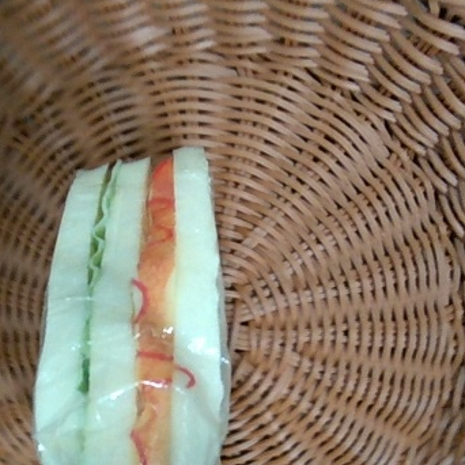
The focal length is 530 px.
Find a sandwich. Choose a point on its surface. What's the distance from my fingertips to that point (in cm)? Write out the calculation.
Where the fingertips would meet: pixel (135, 462), depth ≈ 16.3 cm
Sandwich: pixel (133, 409), depth ≈ 13.0 cm
Ahead = object depth - fingertip depth = 13.0 - 16.3 = -3.3 cm
Right of the fingertips ≈ 0.2 cm
Down from the fingertips ≈ -2.4 cm
Straight-line distance = √(ahead² + right² + down²) = √((-3.3)² + 0.2² + (-2.4)²) = 4.1 cm
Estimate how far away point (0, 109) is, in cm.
20.6
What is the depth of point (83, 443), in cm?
12.8
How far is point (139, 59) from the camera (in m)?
0.208
